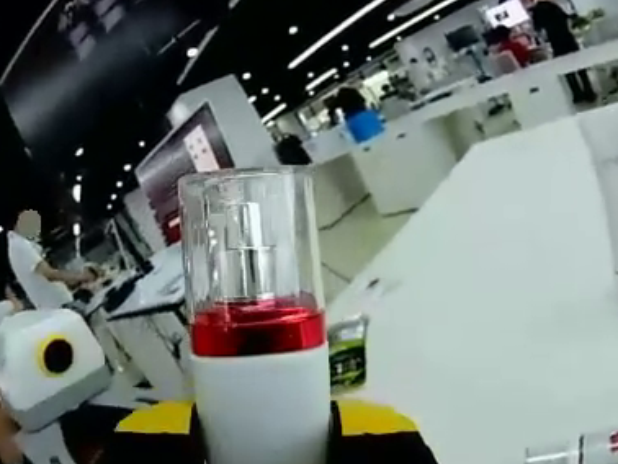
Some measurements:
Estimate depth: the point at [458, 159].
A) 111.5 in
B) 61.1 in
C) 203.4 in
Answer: A) 111.5 in
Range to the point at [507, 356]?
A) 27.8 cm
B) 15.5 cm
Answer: A) 27.8 cm
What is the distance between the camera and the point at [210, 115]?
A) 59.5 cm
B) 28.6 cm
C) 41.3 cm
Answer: A) 59.5 cm
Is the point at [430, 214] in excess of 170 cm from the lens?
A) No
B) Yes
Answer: A) No
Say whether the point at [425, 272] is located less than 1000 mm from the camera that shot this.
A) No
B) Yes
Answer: B) Yes
